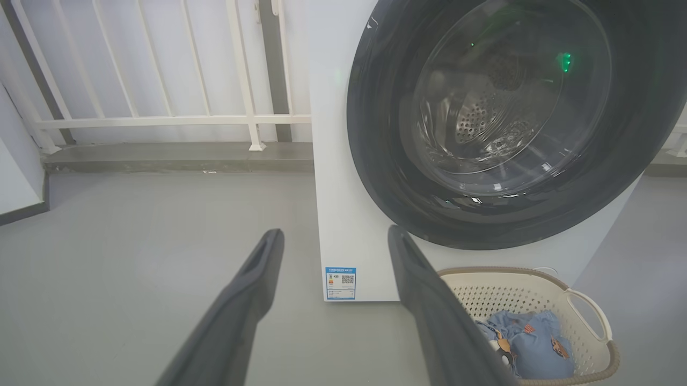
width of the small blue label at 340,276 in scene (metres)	0.067
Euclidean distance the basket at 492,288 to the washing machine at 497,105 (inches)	15.2
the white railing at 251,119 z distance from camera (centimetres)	127.3
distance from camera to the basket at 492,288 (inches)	22.7
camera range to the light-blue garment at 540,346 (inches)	18.2
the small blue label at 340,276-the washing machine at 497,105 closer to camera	washing machine
